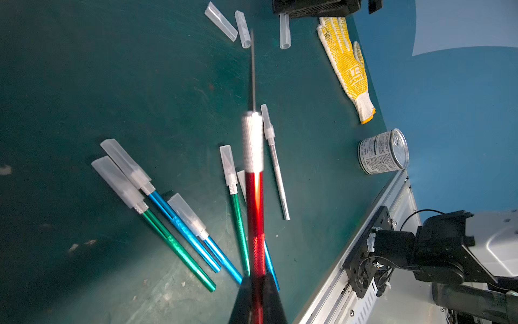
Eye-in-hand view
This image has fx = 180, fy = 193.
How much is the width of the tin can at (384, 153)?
9.3 centimetres

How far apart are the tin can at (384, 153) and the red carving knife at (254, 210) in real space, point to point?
35.4 centimetres

